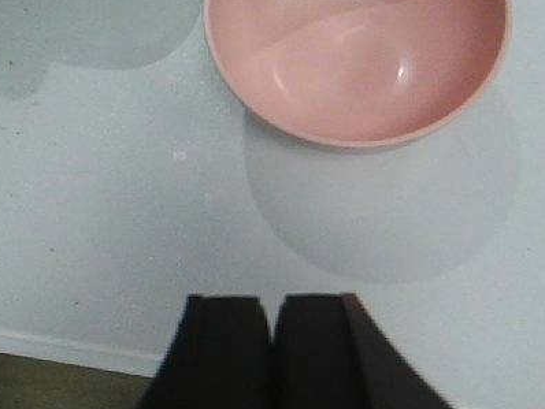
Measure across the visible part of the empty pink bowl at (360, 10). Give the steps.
Real span ≈ 13.6 cm
Edge pixels: (206, 20), (506, 7)
Apparent span = √((506 − 206)² + (20 − 7)²) = 300 px
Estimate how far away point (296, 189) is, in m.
0.34
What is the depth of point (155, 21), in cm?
37.0
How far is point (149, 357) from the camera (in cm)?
31.2
